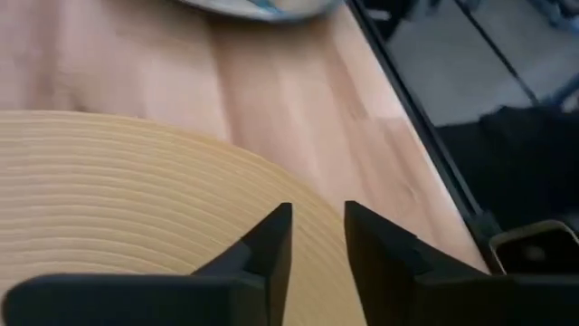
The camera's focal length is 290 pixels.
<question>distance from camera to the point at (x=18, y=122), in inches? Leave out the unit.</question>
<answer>5.7</answer>
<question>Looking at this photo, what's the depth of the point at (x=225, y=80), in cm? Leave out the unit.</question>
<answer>19.7</answer>
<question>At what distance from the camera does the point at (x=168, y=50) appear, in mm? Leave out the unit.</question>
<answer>197</answer>
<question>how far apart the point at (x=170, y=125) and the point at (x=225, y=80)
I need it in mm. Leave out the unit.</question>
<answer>51</answer>
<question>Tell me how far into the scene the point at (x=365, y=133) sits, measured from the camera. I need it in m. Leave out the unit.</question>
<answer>0.209</answer>
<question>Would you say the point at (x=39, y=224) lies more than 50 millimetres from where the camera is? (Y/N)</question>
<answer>Y</answer>
